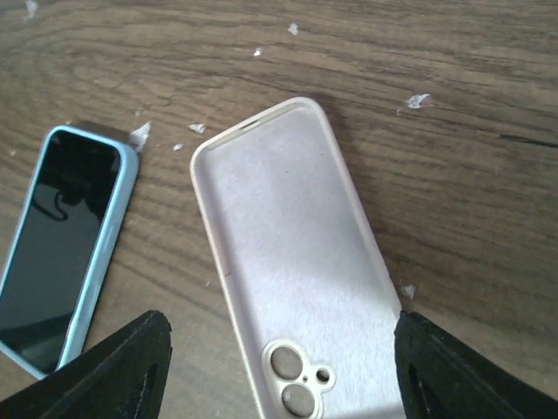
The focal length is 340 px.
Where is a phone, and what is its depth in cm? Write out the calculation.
Position in the image: (85, 170)
Endpoints: (24, 367), (97, 134)
Span in pixels = √((97 − 24)² + (367 − 134)²) = 244 px
Physical span ≈ 15.2 cm
Distance from the camera = focal length × physical span / span in pixels = 340 × 15.2 / 244 = 21.2 cm
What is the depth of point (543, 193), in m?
0.134
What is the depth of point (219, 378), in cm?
17.6
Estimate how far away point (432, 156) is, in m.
0.150
